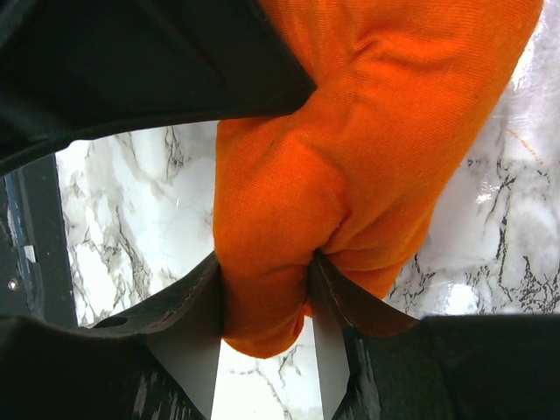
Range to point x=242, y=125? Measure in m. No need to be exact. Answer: 0.11 metres
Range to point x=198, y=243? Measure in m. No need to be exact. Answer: 0.20 metres
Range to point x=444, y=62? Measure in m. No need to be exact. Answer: 0.09 metres
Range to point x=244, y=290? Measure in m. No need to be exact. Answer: 0.12 metres
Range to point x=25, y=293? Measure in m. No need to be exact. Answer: 0.31 metres
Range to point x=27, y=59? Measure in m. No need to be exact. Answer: 0.08 metres
